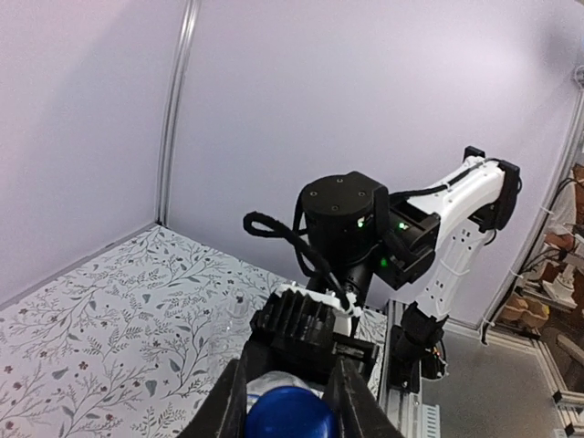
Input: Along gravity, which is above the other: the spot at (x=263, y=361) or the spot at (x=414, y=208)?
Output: spot at (x=414, y=208)
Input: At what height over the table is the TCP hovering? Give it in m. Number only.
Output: 0.372
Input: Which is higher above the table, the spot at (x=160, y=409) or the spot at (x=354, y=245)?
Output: spot at (x=354, y=245)
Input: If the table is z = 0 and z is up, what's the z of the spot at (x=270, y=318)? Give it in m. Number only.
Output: 0.345
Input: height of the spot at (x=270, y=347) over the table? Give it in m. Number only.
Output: 0.284
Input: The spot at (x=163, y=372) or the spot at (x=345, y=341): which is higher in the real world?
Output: spot at (x=345, y=341)
